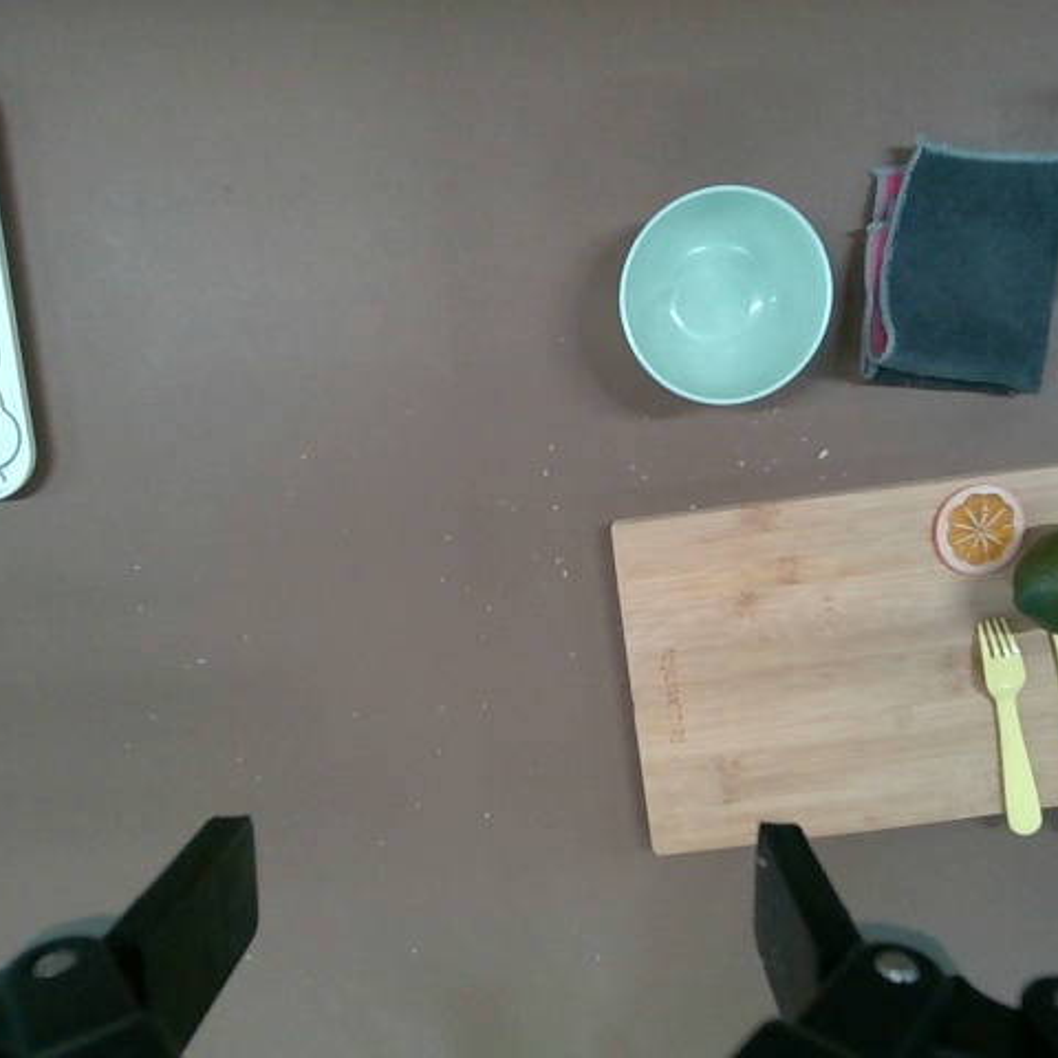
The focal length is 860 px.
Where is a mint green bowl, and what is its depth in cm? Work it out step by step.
Position in the image: (728, 281)
Opposite edges: (649, 371), (803, 217)
Size in the image = sqrt((803 - 649)^2 + (371 - 217)^2) = 218 px
Actual size: about 11.9 cm
Depth = focal length * actual size / size in the image = 860 * 11.9 / 218 = 46.9 cm
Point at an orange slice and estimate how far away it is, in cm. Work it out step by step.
Position in the image: (977, 530)
Opposite edges: (935, 529), (1023, 529)
Size in the image = 1023 - 935 = 88 px
Actual size: about 5.6 cm
Depth = focal length * actual size / size in the image = 860 * 5.6 / 88 = 54.7 cm
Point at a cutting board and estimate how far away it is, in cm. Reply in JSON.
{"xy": [812, 695], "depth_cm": 56.6}
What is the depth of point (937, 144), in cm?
50.2
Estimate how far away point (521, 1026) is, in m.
0.634
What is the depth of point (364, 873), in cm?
61.1
